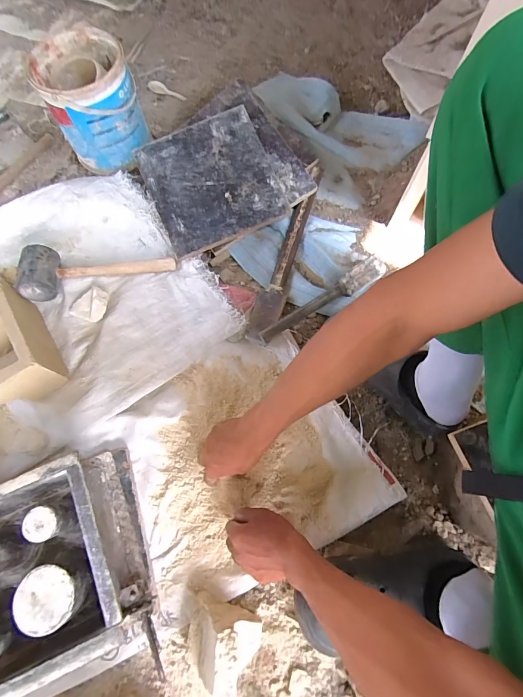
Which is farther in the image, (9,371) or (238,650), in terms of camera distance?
(9,371)

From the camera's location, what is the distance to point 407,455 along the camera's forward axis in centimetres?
59.8

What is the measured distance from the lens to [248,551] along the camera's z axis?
0.46 metres

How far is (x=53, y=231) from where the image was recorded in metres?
0.72

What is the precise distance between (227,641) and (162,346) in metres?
0.44

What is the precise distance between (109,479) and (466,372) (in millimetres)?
557

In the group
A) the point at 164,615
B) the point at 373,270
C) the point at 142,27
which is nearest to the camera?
the point at 164,615

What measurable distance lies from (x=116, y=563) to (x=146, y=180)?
0.67 m

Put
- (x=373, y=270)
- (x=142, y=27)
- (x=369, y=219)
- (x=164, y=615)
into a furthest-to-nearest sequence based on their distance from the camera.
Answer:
(x=142, y=27) > (x=369, y=219) > (x=373, y=270) > (x=164, y=615)

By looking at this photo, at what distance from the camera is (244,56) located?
0.88 m

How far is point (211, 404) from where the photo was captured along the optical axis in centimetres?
62.6

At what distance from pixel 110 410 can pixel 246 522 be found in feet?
0.98

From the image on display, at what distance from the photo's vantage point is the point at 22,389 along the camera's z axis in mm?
565

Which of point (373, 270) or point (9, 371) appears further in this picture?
point (373, 270)

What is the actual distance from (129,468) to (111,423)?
8.3 centimetres

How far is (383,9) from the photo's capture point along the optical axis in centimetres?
95.4

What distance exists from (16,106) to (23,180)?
214 mm

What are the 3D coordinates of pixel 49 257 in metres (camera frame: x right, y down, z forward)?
(-0.390, -0.167, 0.647)

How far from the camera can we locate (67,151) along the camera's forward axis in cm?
79.2

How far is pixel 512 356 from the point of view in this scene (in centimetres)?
35.1

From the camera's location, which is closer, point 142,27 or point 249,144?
point 249,144

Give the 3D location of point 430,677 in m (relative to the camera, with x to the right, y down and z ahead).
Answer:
(0.111, 0.215, 0.230)

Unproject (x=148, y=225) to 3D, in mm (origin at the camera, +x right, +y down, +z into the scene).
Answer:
(-231, -250, 715)
